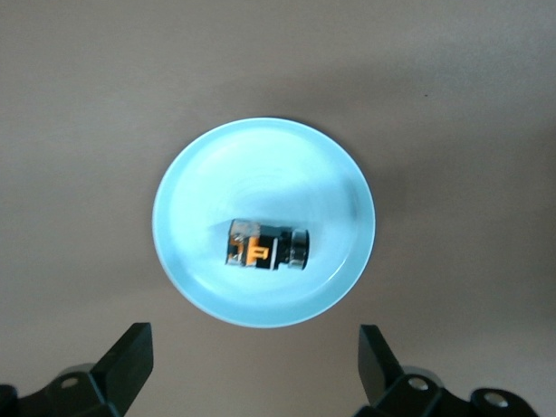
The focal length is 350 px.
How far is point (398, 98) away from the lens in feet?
0.93

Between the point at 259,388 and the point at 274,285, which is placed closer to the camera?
the point at 274,285

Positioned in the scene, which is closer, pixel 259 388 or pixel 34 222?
pixel 34 222

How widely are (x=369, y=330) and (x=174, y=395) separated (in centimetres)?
30.3

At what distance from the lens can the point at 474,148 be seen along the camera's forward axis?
29.6 centimetres

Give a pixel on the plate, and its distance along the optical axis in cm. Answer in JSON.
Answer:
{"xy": [257, 163], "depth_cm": 29.0}

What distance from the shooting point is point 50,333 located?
33.9 centimetres

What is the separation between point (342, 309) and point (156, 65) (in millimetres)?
270

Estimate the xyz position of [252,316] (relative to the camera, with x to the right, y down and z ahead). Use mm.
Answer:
(-24, 100, 324)

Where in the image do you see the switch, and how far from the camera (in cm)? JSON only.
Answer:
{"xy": [266, 246], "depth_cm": 27.7}

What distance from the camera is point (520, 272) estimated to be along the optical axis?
329 mm

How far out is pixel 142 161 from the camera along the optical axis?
0.965 ft

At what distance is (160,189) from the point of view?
280mm

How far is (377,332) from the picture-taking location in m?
0.14

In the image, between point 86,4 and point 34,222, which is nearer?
point 86,4

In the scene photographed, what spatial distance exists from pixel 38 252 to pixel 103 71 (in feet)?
0.57

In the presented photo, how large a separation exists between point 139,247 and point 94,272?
51mm

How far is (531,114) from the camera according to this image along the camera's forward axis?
288 mm

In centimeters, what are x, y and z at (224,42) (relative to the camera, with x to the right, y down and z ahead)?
(-4.1, -12.8, 26.9)
